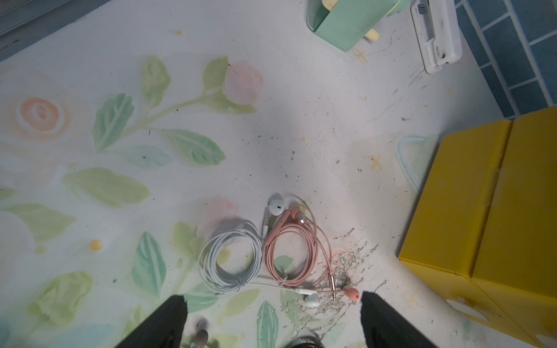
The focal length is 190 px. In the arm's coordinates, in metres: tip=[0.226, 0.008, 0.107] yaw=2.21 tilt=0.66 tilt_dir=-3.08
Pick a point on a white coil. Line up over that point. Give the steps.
White coil: pixel (210, 265)
Where the gripper would land: (231, 250)
Offset right in the picture ≈ -0.019 m
Offset up in the picture ≈ -0.009 m
Picture right, in the arm's axes = (cos(yaw), sin(yaw)) = (cos(2.21), sin(2.21)) = (-0.597, 0.803)
Picture up, in the arm's axes = (-sin(yaw), cos(yaw)) = (-0.803, -0.597)
Move = offset right · picture right + offset up · picture up = -0.019 · (-0.597, 0.803) + (-0.009) · (-0.803, -0.597) = (0.019, -0.010) m
Target = tip + move = (0.226, 0.008) + (0.019, -0.010) = (0.245, -0.002) m
Distance to move = √(0.019² + (-0.010)²) = 0.021 m
Already lined up (within 0.02 m)? 0.021 ≥ 0.02, so no
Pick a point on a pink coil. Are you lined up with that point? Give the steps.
Pink coil: pixel (297, 231)
Where the gripper would land: (231, 250)
Offset right in the picture ≈ 0.070 m
Offset up in the picture ≈ 0.013 m
Picture right, in the arm's axes = (cos(yaw), sin(yaw)) = (cos(2.21), sin(2.21)) = (-0.597, 0.803)
Picture up, in the arm's axes = (-sin(yaw), cos(yaw)) = (-0.803, -0.597)
Move = offset right · picture right + offset up · picture up = 0.070 · (-0.597, 0.803) + 0.013 · (-0.803, -0.597) = (-0.052, 0.048) m
Target = tip + move = (0.226, 0.008) + (-0.052, 0.048) = (0.174, 0.056) m
Distance to move = √((-0.052)² + 0.048²) = 0.071 m
Lined up (within 0.02 m)? 0.071 ≥ 0.02, so no
